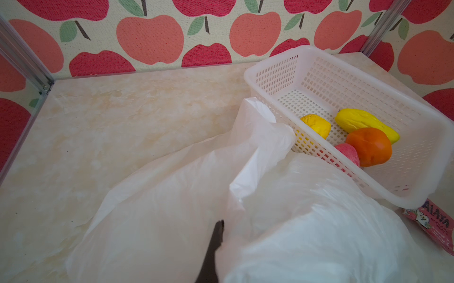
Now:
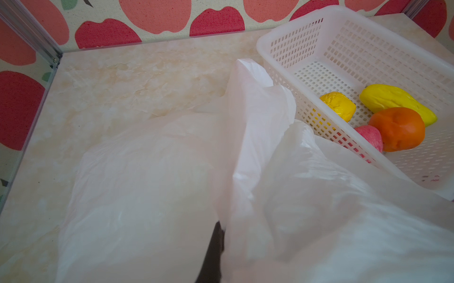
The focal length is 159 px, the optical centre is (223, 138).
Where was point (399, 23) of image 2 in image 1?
[359, 60]
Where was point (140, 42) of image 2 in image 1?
[134, 71]
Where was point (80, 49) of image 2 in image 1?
[73, 76]
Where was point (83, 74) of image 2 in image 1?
[75, 101]
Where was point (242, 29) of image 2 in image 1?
[229, 62]
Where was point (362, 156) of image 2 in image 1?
[343, 170]
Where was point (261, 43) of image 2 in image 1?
[248, 74]
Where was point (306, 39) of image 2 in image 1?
[286, 71]
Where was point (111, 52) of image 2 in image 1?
[105, 80]
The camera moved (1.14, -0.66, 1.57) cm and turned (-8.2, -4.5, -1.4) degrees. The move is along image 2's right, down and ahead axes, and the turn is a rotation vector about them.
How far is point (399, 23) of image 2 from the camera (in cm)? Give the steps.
In image 1: (359, 60)
Lens distortion: small, but non-square pixels can throw off triangulation
Estimated depth ≈ 52.6 cm
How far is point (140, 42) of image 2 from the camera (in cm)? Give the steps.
In image 1: (134, 71)
Lens distortion: small, but non-square pixels can throw off triangulation
Estimated depth ≈ 51.2 cm
